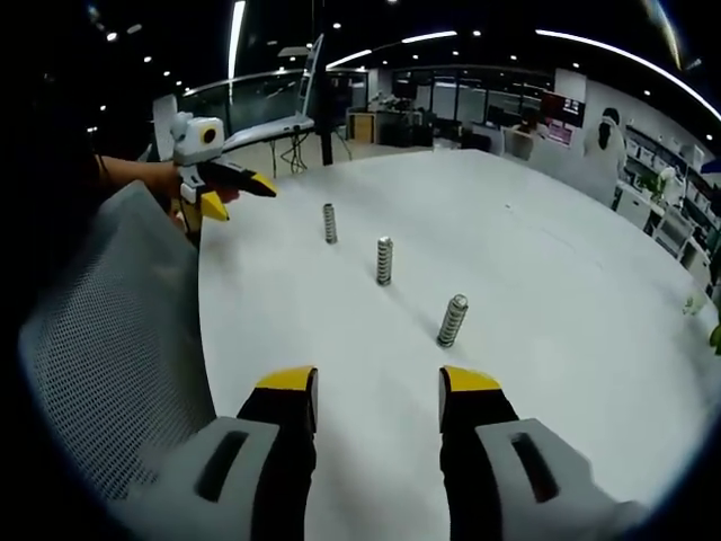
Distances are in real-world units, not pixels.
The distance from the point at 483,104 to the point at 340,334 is 530.6 centimetres.
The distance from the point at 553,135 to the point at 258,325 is 377.4 centimetres.
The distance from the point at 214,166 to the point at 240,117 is 552.6 centimetres.
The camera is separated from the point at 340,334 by 21.9 centimetres.
